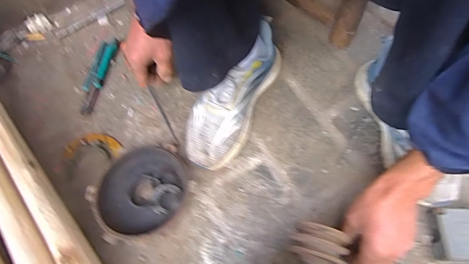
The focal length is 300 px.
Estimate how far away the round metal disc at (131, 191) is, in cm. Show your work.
Edge pixels: (104, 230), (178, 156)
Real size ≈ 17.3 cm
Size in pixels = √((178 − 104)² + (230 − 156)²) = 105 px
Distance = focal length × real size / size in pixels = 300 × 17.3 / 105 = 49.4 cm
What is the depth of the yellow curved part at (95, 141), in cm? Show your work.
Edge pixels: (66, 147), (123, 147)
Real size ≈ 10.4 cm
Size in pixels = 123 − 66 = 57 px
Distance = focal length × real size / size in pixels = 300 × 10.4 / 57 = 54.7 cm
